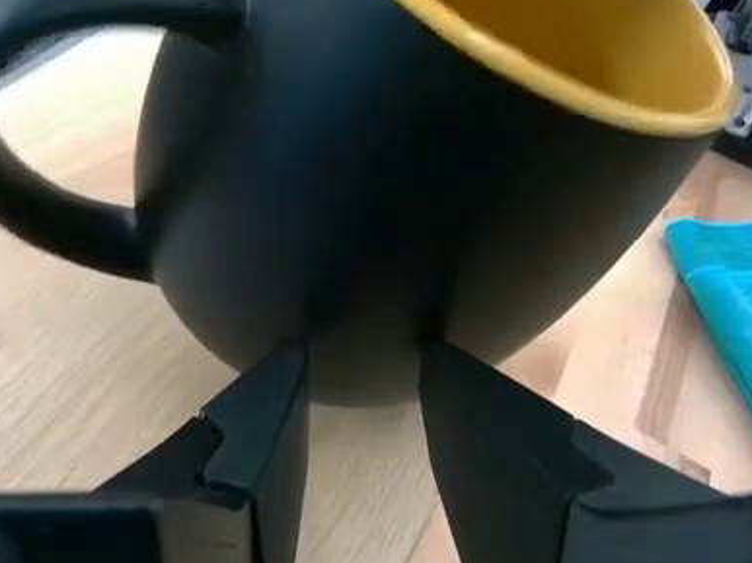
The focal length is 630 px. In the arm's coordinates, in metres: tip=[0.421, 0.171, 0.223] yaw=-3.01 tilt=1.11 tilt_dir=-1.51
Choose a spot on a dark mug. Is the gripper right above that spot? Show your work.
Dark mug: at (441, 100)
Spot straight below the gripper: (367, 364)
Error right in the image ≈ 0.000 m
Error up in the image ≈ 0.009 m
Image right, in the arm's axes = (cos(yaw), sin(yaw)) = (cos(-3.01), sin(-3.01)) = (-0.991, -0.131)
Image up, in the arm's axes = (-sin(yaw), cos(yaw)) = (0.131, -0.991)
Move = error right × image right + error up × image up = 0.000 × (-0.991, -0.131) + 0.009 × (0.131, -0.991) = (0.001, -0.009) m
New position = tip + move = (0.421, 0.171) + (0.001, -0.009) = (0.422, 0.162) m
Distance to move = √(0.001² + (-0.009)²) = 0.009 m
Lined up (within 0.02 m)? 0.009 < 0.02, so yes
